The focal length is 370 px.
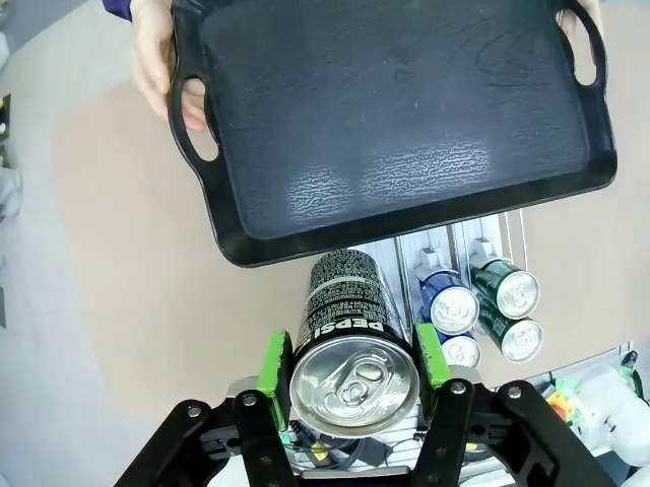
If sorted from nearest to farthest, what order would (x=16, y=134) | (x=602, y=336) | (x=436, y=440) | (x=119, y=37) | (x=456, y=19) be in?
(x=436, y=440) → (x=456, y=19) → (x=602, y=336) → (x=119, y=37) → (x=16, y=134)

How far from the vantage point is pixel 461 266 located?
1.582ft

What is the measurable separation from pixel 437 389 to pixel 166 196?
50.8 cm

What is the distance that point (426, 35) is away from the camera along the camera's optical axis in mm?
273

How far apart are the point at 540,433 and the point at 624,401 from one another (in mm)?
731

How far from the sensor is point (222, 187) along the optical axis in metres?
0.32

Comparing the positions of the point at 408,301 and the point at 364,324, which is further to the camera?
the point at 408,301

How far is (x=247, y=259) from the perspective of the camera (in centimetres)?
31.8

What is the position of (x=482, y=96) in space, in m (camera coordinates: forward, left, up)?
(0.281, -0.137, 0.130)

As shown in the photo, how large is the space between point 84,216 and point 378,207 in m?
0.51

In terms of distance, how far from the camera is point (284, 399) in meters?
0.12

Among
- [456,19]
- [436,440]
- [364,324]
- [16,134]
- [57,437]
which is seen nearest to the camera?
[436,440]

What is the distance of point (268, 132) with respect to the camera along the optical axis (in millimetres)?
307

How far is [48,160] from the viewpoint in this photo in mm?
1434

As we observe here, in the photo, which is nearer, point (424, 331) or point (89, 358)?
point (424, 331)

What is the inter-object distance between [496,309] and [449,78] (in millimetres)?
258

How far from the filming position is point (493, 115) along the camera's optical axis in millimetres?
283

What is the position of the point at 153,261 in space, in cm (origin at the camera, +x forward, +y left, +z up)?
(53.3, 26.6, -2.2)

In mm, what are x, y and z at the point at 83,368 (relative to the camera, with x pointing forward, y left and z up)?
(1583, 1274, -645)

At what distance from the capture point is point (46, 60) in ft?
4.48

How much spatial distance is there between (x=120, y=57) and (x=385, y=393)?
1787 millimetres

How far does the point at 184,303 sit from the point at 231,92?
13.87 inches

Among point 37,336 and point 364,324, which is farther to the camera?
point 37,336
